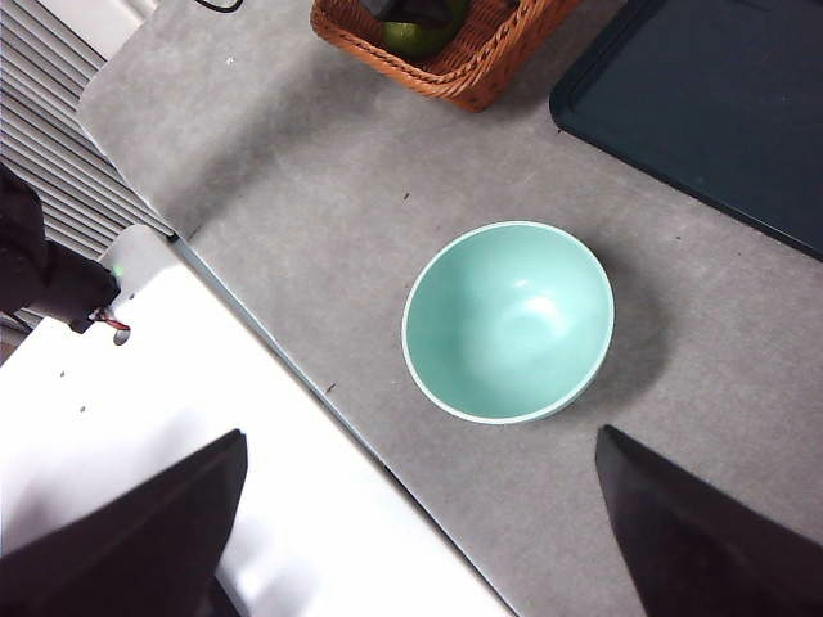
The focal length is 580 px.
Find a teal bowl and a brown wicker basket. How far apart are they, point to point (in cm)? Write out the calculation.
Teal bowl: pixel (509, 311), depth ≈ 37.4 cm
Brown wicker basket: pixel (498, 37), depth ≈ 38.9 cm
Gap in the image plane ≈ 18.3 cm
Depth gap = 38.9 - 37.4 = 1.5 cm
Total distance = √(gap in the image plane² + depth gap²) = √(18.3² + 1.5²) = 18.4 cm
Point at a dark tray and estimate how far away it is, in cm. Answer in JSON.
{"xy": [698, 90], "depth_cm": 38.2}
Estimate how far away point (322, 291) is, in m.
0.45
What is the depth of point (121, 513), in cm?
8.6
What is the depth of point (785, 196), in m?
0.34
